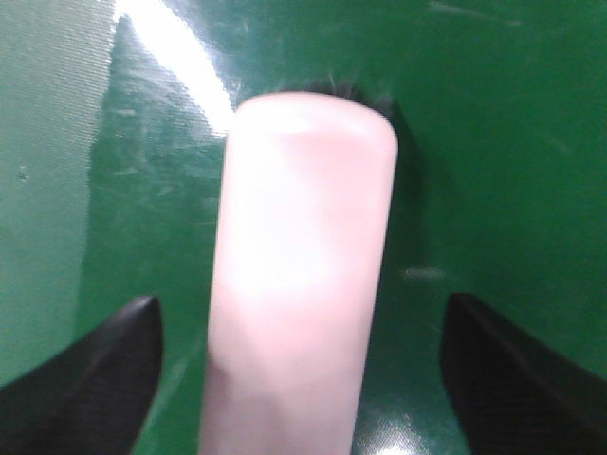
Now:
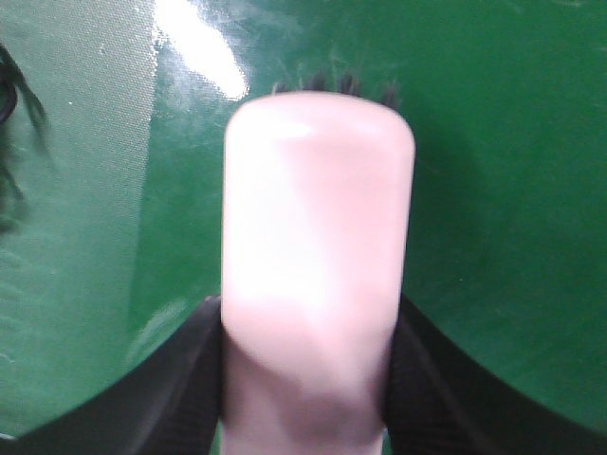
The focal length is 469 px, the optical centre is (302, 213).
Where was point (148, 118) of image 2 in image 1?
[82, 256]
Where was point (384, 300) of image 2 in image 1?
moved
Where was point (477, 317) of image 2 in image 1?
out of view
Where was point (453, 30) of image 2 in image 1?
[481, 166]
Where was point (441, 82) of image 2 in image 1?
[464, 229]
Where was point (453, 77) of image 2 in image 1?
[480, 223]
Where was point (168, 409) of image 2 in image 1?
on the gripper
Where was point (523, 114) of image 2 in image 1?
[570, 273]
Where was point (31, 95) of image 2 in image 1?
out of view
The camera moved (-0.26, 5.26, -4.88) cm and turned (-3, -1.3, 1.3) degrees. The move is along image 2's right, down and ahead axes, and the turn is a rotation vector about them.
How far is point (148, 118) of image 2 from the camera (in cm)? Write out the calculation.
Same point in image 1: (82, 256)
Lens distortion: small
Without the rotation = (82, 256) rotated by (3, 1.3, -1.3) degrees = (96, 236)
Shift in y = 236 - 118 = 118 px
Pixels from centre = 236 - 213 = 23 px
Depth = (focal length · move down - pixels from centre · move ahead) / shift = (469 · 5.26 - 23 · (-4.88)) / 118 = (2466.94 - (-112.24)) / 118 = 2579.18 / 118 = 21.9 cm
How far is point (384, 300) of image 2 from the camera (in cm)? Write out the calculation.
Same point in image 1: it moved, so can't triangulate
Depth by eye ≈ 10.3 cm
